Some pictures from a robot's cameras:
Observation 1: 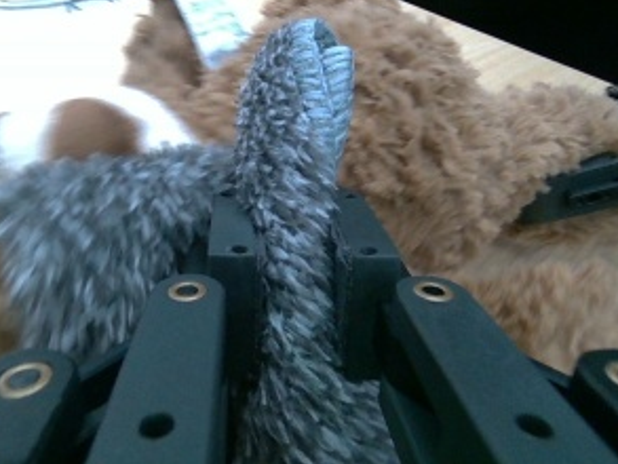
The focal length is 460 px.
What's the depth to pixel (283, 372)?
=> about 8.3 cm
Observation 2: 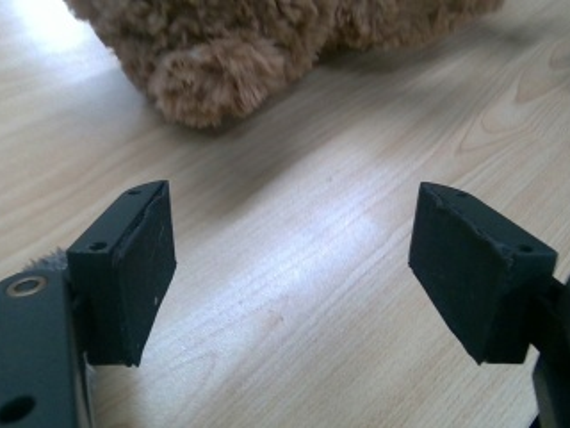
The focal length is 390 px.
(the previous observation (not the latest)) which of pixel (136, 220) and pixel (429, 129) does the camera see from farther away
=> pixel (429, 129)
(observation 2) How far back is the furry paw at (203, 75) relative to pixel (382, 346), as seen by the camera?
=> about 3.5 cm
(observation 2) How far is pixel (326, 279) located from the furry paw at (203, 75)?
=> about 12.2 cm
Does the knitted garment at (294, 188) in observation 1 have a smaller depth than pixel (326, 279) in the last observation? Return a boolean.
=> true
